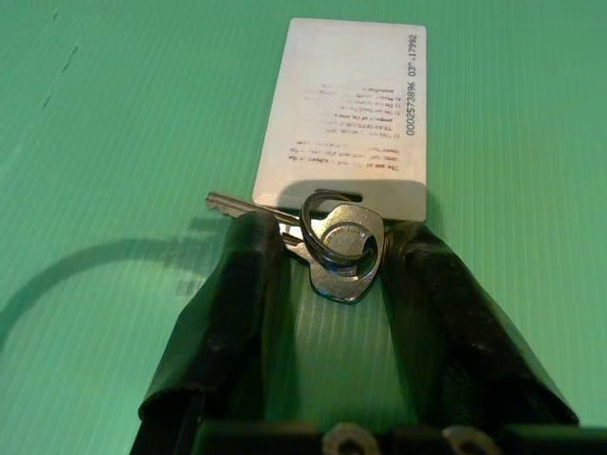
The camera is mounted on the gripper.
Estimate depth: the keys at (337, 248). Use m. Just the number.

0.101

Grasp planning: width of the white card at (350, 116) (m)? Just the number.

0.050

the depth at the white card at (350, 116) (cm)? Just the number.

12.0

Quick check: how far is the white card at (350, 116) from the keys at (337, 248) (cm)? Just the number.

4.5

